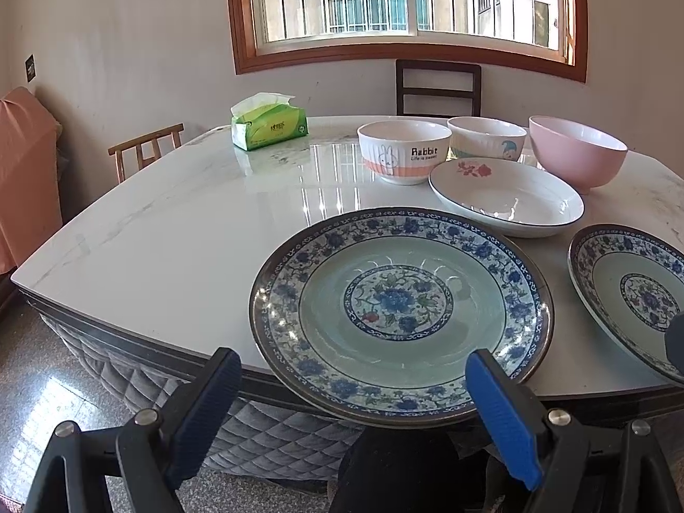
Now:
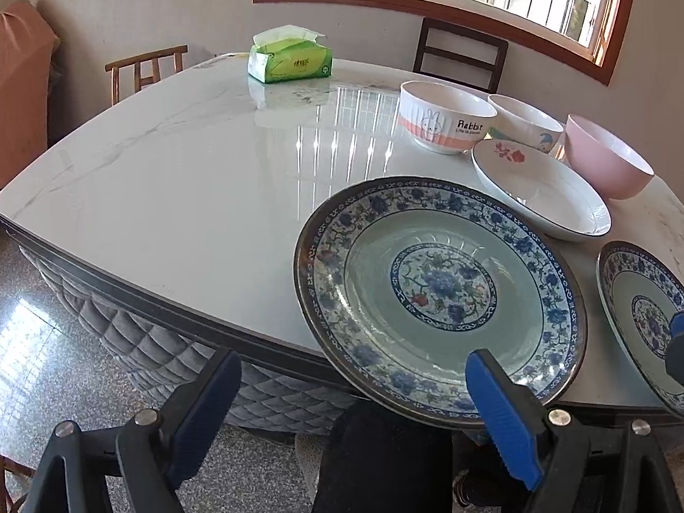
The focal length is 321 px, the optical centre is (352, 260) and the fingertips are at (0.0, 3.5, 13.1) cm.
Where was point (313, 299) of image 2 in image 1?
[264, 324]
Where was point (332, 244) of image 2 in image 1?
[289, 279]
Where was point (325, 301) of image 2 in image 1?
[277, 326]
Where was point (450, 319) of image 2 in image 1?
[400, 331]
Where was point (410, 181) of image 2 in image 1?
[364, 213]
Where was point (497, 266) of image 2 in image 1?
[457, 274]
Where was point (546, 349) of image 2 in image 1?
[508, 344]
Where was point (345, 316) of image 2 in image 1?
[296, 337]
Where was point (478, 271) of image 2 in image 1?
[433, 283]
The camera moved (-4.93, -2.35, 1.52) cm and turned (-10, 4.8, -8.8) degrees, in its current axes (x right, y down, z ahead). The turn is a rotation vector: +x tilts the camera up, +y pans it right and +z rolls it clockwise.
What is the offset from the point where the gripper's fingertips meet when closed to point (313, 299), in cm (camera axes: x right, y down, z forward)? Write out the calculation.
Match in image 1: (264, 324)
Lens distortion: small
With the camera's turn undone = (264, 324) rotated by (10, -4.8, 8.8) degrees = (231, 252)
Shift in x = 231 - 313 = -82 px
Pixels from centre = 231 - 352 = -121 px
Depth = (focal length · move right - pixels from centre · move ahead) / shift = (321 · (-4.93) - (-121) · 1.52) / (-82) = (-1582.53 - (-183.92)) / (-82) = -1398.61 / (-82) = 17.1 cm
Right of the camera = (x - centre x) · depth / focal length = (313 - 352) · 17.1 / 321 = -2.1 cm
Down from the camera = (y - centre y) · depth / focal length = (299 - 260) · 17.1 / 321 = 2.1 cm
Offset = (right, down, depth) - fingertips = (-2.1, 2.1, 17.1) - (0.0, 3.5, 13.1) = (-2.1, -1.4, 4.0) cm
Between the fingers? no
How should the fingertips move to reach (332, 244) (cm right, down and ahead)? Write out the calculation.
Match in image 1: (289, 279)
Lens distortion: small
With the camera's turn undone = (289, 279) rotated by (10, -4.8, 8.8) degrees = (262, 210)
Shift in x = 262 - 332 = -70 px
Pixels from centre = 262 - 352 = -90 px
Depth = (focal length · move right - pixels from centre · move ahead) / shift = (321 · (-4.93) - (-90) · 1.52) / (-70) = (-1582.53 - (-136.8)) / (-70) = -1445.73 / (-70) = 20.7 cm
Right of the camera = (x - centre x) · depth / focal length = (332 - 352) · 20.7 / 321 = -1.3 cm
Down from the camera = (y - centre y) · depth / focal length = (244 - 260) · 20.7 / 321 = -1.0 cm
Offset = (right, down, depth) - fingertips = (-1.3, -1.0, 20.7) - (0.0, 3.5, 13.1) = (-1.3, -4.5, 7.6) cm
Between the fingers? no
